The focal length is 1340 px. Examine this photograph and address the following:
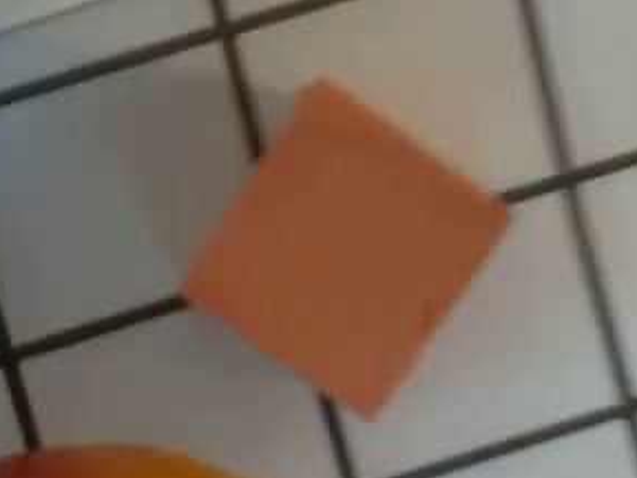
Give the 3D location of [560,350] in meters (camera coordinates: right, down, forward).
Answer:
(0.045, 0.021, 0.249)

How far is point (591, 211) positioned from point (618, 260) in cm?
1.0

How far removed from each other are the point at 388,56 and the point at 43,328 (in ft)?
0.266

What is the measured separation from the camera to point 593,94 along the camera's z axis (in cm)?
24.7

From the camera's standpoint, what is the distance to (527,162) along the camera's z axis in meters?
0.248

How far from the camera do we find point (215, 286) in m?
0.228

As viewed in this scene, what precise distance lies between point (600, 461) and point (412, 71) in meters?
0.081

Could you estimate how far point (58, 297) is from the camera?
0.249 meters

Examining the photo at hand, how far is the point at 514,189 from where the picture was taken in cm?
24.9

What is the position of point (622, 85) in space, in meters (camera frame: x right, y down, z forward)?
(0.056, -0.028, 0.248)

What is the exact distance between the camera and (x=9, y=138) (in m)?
0.246

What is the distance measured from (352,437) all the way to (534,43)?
0.264 feet

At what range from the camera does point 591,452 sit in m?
0.252

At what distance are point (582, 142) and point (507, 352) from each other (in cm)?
4.1

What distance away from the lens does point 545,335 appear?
0.817 ft

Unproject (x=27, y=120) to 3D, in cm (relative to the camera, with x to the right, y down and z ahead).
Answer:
(-5.3, -2.2, 24.6)

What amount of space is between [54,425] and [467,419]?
3.02 inches

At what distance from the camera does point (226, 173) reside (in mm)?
249
